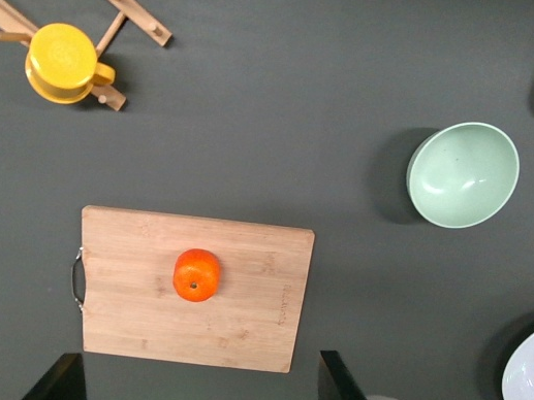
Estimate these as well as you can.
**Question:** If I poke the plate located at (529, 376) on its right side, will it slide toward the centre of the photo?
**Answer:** yes

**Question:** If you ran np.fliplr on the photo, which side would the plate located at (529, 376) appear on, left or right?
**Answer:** left

